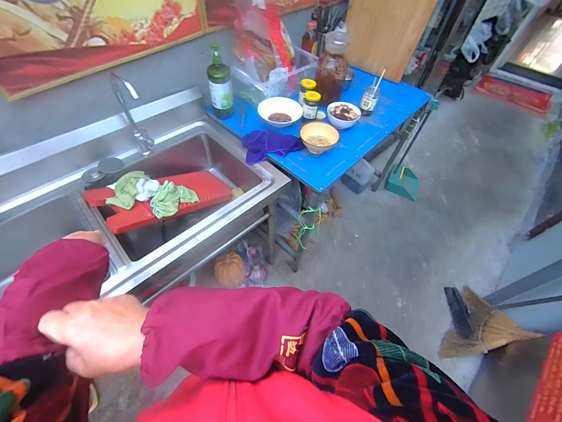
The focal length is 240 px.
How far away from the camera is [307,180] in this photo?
889mm

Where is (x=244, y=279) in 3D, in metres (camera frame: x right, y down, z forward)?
(-0.201, 0.382, 1.337)

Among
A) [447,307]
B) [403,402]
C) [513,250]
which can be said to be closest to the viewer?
[403,402]

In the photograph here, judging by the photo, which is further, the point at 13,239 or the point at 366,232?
the point at 366,232

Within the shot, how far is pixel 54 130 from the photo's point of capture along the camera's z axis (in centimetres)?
82.8

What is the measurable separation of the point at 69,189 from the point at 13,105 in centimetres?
27.6

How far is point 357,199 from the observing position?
1788 mm

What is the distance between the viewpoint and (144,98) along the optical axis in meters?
0.952

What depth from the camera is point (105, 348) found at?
247 millimetres

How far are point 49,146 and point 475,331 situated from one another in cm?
197.4

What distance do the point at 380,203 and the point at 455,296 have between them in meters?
0.730

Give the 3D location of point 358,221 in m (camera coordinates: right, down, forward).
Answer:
(0.548, 0.073, 1.696)

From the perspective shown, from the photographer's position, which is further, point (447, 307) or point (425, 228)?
point (425, 228)

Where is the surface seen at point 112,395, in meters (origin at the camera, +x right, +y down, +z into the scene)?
(-0.755, 0.829, 1.082)

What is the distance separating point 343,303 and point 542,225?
193.8 centimetres

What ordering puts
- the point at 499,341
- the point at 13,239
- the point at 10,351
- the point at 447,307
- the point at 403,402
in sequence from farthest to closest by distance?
the point at 447,307 → the point at 499,341 → the point at 13,239 → the point at 10,351 → the point at 403,402

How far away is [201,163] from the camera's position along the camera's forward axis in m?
1.161

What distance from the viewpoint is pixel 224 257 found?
1.261m

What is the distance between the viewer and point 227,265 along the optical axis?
4.142ft

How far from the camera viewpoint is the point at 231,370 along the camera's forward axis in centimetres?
25.7

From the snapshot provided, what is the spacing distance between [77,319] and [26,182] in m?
0.898

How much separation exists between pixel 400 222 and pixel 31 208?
75.43 inches

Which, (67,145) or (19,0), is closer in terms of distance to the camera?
(19,0)
